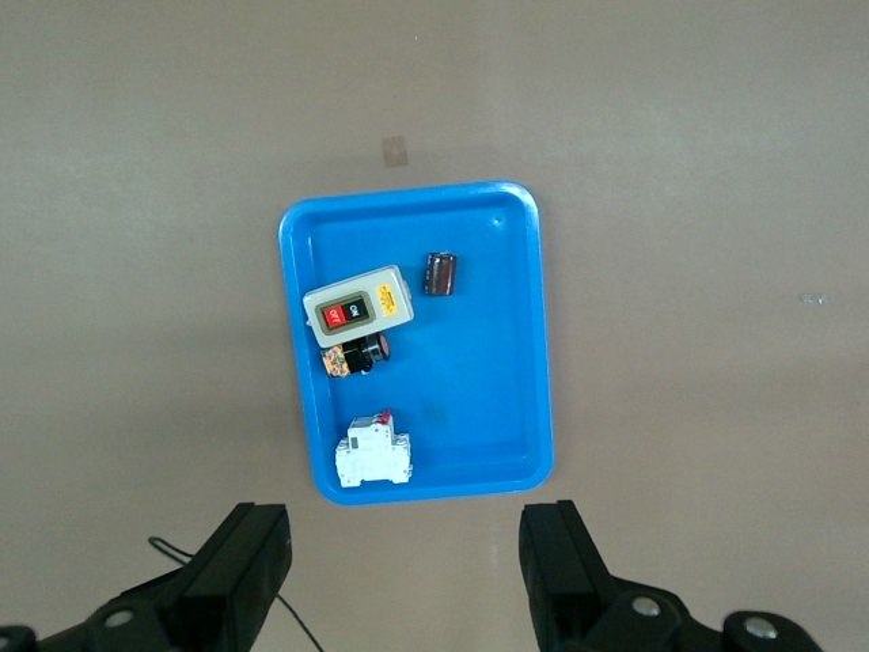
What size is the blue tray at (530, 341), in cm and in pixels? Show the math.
Physical size ≈ 33.2 cm
Opposite edges: (405, 191), (434, 499)
Size in pixels = √((434 - 405)² + (499 - 191)²) = 309 px
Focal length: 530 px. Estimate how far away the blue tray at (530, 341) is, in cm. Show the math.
Depth = focal length · physical size / size in pixels = 530 · 33.2 / 309 = 56.9 cm
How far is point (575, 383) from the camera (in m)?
0.59
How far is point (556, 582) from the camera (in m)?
0.14
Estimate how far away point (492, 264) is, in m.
0.56
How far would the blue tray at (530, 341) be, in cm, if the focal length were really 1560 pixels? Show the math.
Depth = focal length · physical size / size in pixels = 1560 · 33.2 / 309 = 167.6 cm
